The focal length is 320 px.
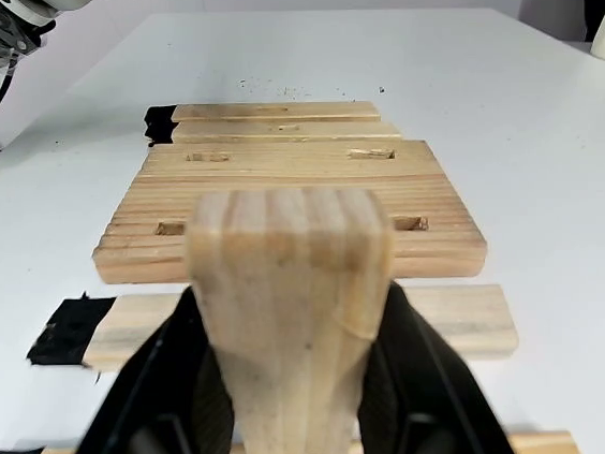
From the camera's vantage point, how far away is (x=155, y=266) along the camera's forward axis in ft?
0.605

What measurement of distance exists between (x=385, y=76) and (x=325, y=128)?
179 millimetres

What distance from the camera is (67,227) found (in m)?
0.231

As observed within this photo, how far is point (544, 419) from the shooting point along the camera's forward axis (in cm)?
12.8

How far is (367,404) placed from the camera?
0.207ft

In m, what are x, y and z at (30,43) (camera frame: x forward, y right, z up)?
(0.256, -0.207, 0.140)

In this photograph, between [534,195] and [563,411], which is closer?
[563,411]

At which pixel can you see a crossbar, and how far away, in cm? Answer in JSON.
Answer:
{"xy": [285, 287], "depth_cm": 5.6}

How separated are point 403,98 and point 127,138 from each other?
0.288 m

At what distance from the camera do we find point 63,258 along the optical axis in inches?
8.23

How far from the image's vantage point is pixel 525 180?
0.825ft

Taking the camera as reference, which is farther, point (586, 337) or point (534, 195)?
point (534, 195)

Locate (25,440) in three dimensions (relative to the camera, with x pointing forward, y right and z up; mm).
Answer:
(128, -116, -89)

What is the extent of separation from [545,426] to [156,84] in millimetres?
481

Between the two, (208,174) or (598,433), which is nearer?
(598,433)

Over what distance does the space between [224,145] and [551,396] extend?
26.0cm

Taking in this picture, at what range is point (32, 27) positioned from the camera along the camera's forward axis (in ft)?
0.816

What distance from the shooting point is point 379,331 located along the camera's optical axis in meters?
0.061
